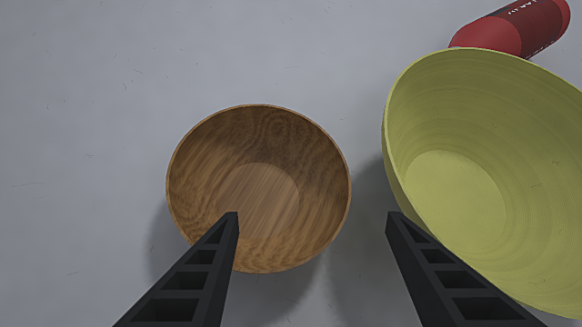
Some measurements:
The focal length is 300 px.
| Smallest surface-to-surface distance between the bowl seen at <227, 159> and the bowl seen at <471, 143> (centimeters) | 2 |
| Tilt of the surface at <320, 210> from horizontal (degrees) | 44 |
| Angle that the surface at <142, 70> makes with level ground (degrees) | 0 |
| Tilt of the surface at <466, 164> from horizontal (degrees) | 0 |
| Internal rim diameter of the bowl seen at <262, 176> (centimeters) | 9 |
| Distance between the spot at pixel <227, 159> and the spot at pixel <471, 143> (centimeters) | 18 |
